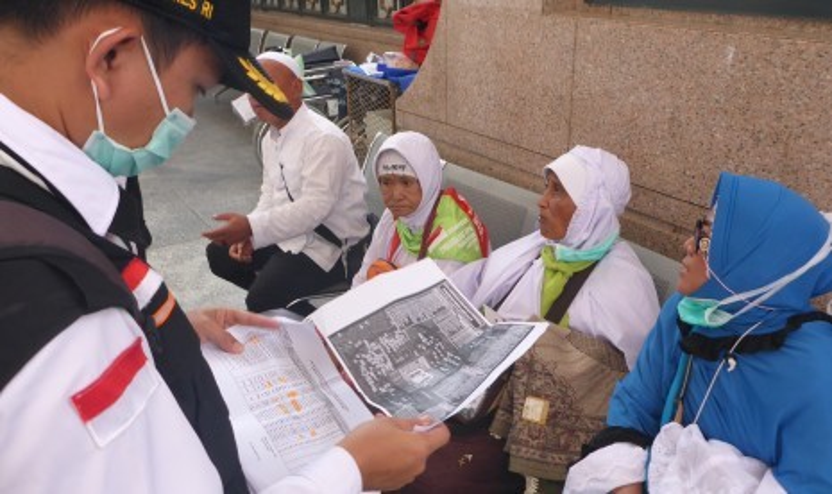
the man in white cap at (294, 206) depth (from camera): 3.5 m
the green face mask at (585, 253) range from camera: 2.8 m
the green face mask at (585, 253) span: 0.2 m
